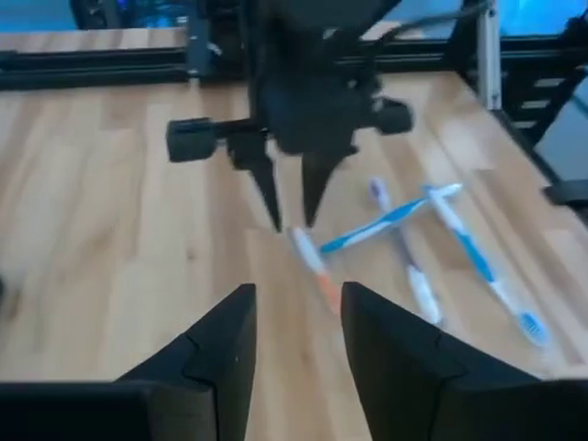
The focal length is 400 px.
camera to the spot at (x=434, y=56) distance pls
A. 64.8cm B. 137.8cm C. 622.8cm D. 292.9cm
A
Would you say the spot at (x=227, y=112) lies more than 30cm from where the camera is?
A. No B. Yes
B
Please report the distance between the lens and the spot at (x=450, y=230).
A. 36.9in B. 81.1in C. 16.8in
C
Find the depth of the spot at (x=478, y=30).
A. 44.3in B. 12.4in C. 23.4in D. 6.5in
C
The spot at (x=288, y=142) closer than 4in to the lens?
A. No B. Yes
A
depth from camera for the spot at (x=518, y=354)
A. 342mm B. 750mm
A
